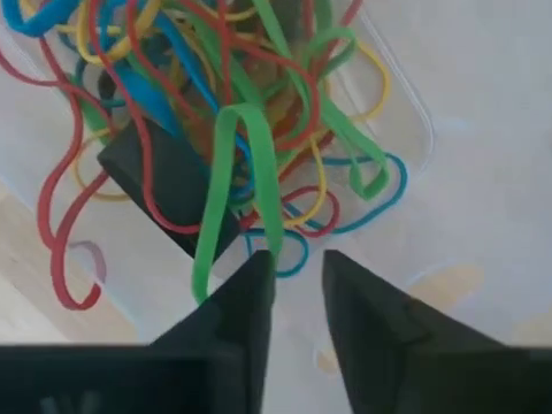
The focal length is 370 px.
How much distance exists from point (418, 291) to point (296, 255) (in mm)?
63

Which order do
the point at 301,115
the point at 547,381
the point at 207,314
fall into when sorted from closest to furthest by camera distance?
the point at 547,381 → the point at 207,314 → the point at 301,115

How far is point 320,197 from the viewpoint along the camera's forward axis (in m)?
0.16

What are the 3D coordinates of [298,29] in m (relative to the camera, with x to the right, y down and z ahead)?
(0.007, -0.057, 0.120)

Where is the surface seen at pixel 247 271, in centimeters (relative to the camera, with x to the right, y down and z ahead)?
(-0.7, 1.5, 8.7)

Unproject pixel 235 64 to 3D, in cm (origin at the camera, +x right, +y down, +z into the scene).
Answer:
(-1.2, -4.2, 11.0)

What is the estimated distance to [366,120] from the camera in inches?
6.23

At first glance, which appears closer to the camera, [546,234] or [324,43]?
[324,43]

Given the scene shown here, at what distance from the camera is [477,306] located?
18.9cm

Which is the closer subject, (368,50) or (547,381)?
(547,381)

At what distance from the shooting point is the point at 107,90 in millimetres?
128

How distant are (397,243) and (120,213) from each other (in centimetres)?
12.6

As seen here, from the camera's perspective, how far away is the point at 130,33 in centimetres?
9.4

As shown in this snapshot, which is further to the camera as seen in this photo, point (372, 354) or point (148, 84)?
point (148, 84)

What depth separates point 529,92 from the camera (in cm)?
16.2

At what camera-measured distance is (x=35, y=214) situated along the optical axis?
6.20 inches

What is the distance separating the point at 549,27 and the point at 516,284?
114 mm

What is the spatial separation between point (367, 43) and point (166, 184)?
0.10 meters

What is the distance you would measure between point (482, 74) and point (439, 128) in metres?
0.03

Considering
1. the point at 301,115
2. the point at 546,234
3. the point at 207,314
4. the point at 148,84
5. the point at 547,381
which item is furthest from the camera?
the point at 546,234

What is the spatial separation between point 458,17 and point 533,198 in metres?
0.09

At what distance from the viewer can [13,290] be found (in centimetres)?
16.7

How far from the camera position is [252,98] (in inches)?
4.66
